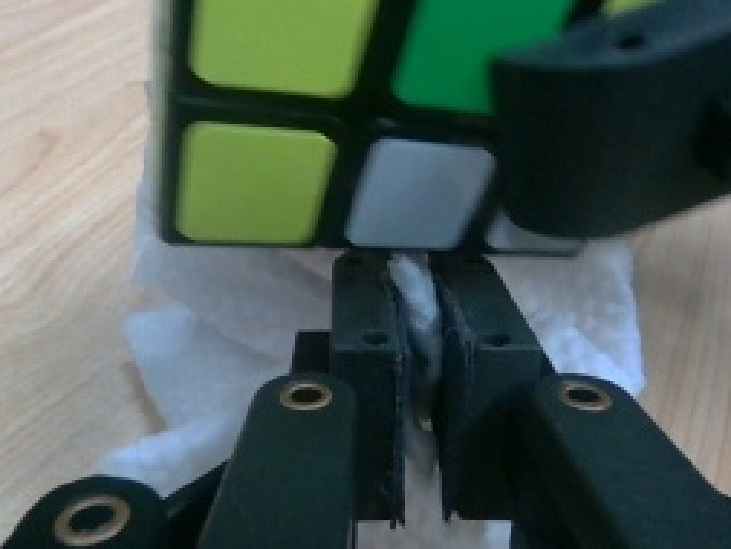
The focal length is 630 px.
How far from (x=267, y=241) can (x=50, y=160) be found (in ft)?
0.519

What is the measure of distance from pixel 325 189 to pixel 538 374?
4.9 centimetres

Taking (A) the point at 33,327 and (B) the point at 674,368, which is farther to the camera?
(B) the point at 674,368

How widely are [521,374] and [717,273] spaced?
153 mm

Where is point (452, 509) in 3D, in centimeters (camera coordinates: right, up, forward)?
(1.3, -3.6, 9.6)

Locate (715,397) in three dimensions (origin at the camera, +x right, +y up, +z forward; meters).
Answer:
(0.097, -0.034, 0.175)

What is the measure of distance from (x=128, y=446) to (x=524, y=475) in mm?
88

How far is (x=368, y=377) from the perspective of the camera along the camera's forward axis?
0.299 feet

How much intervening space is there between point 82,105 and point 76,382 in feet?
0.356

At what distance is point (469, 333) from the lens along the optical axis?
0.093 meters

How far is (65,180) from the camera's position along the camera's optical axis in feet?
0.608

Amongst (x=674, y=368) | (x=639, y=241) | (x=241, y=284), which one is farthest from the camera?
(x=639, y=241)

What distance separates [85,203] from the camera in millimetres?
180

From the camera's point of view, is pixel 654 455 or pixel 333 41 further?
pixel 654 455

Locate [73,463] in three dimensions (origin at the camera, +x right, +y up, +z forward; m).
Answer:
(-0.062, -0.041, 0.132)

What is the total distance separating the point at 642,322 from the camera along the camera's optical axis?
0.618ft

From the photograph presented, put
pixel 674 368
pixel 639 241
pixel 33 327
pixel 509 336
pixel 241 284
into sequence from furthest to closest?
1. pixel 639 241
2. pixel 674 368
3. pixel 33 327
4. pixel 241 284
5. pixel 509 336

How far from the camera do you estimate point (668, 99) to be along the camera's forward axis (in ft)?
0.160

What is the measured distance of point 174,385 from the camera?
141mm

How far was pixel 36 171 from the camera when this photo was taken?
18.5 centimetres

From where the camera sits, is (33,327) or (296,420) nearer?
(296,420)

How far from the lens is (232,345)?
5.41 inches
